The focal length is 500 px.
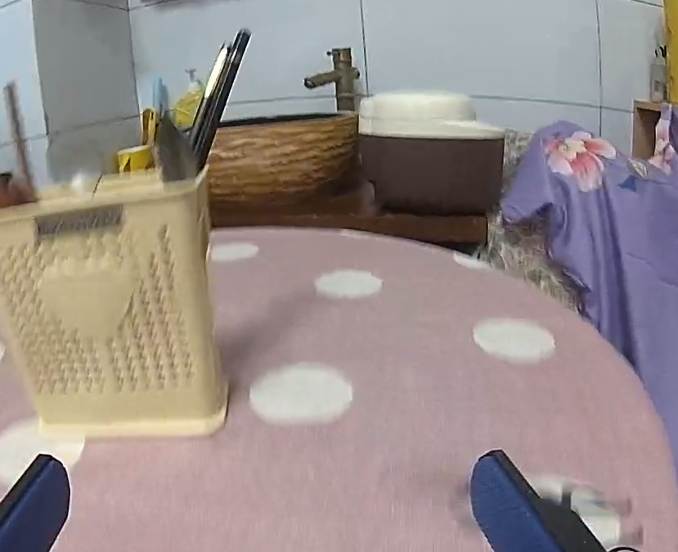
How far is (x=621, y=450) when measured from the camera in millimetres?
266

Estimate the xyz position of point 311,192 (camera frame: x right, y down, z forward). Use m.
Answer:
(-0.047, -0.146, 0.874)

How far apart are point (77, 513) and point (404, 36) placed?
1155mm

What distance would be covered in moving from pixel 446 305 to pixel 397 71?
83.5 centimetres

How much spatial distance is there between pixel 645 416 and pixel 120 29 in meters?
1.303

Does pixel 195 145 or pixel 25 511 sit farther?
pixel 195 145

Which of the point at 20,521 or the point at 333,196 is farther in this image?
the point at 333,196

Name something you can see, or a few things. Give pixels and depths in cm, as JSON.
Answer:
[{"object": "holder", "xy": [105, 309], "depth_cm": 26.0}]

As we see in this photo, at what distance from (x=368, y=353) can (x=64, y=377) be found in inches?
8.92

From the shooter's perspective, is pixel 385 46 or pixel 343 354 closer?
pixel 343 354

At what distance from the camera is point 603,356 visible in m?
0.373

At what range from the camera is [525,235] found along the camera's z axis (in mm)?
757

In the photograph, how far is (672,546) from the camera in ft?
0.628

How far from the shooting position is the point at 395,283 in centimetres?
52.6

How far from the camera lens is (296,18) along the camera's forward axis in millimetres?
1098

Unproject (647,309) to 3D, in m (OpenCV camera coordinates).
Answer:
(0.480, 0.041, 0.672)

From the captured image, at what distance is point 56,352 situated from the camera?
26.6 centimetres

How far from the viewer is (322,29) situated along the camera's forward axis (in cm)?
110.3
